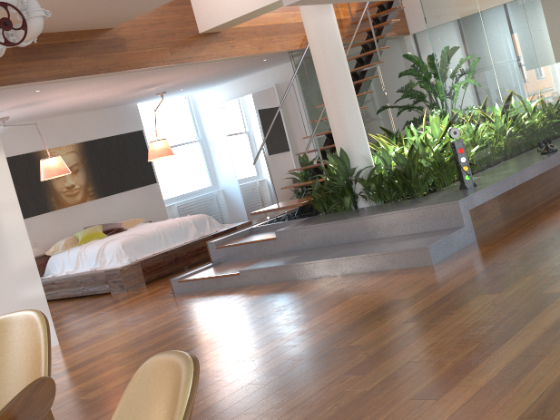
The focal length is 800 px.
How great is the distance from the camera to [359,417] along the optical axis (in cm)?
340

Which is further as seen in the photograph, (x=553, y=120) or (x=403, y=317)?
(x=553, y=120)

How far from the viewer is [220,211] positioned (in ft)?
44.9

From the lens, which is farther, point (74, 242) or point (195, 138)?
point (195, 138)

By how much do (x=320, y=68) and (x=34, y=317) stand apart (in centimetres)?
468

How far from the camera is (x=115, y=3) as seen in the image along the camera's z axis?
6.91 meters

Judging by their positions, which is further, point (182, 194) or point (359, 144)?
point (182, 194)

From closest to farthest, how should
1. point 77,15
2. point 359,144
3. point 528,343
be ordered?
point 528,343 → point 77,15 → point 359,144

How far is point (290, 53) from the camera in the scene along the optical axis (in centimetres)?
1011

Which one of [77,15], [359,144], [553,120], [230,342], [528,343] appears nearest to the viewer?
[528,343]

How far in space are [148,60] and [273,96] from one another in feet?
14.5

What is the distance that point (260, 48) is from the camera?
948 centimetres

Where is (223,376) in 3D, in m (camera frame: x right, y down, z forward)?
(-0.32, 0.94, 4.65)

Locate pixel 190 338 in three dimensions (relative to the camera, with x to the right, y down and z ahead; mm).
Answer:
(-641, 922, 5882)

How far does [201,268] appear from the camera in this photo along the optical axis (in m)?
8.35

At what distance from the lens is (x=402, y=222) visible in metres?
6.90

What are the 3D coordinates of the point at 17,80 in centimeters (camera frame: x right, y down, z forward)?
(-229, -114, 716)

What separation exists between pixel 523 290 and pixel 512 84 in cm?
495

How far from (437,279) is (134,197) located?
7.58 m

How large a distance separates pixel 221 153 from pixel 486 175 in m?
6.62

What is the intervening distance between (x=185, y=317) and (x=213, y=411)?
8.93 feet

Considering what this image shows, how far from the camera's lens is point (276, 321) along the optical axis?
18.6 feet

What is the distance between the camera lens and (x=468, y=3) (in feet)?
28.1
